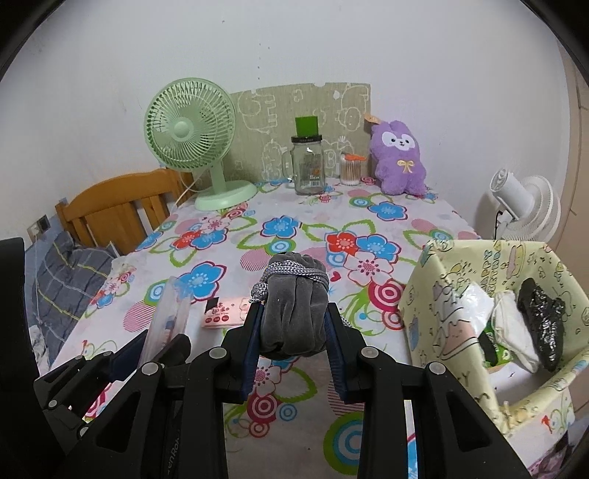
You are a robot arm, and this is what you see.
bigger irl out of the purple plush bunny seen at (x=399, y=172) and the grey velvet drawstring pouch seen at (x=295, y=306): the purple plush bunny
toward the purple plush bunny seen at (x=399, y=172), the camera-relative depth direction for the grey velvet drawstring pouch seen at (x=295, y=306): farther
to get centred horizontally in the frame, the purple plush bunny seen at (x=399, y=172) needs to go left.
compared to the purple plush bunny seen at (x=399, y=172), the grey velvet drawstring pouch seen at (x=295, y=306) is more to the left in this shot.
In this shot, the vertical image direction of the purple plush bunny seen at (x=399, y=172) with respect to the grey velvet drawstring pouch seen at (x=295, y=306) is up.
